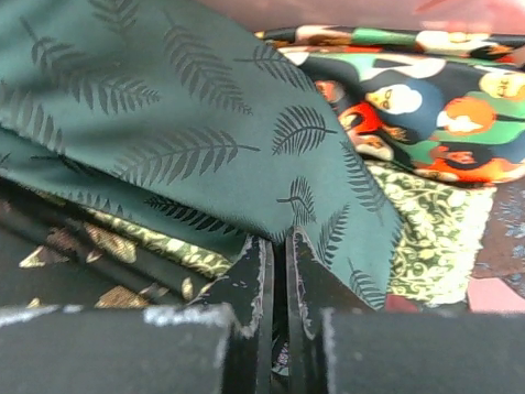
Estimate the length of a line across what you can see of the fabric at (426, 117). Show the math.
True size ≈ 6.1 cm
Edges: (424, 176), (430, 30)
Size in pixels = √((430 - 424)² + (176 - 30)²) = 146 px
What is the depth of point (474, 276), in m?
0.202
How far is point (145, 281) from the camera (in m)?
0.148
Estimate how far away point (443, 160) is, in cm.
17.8
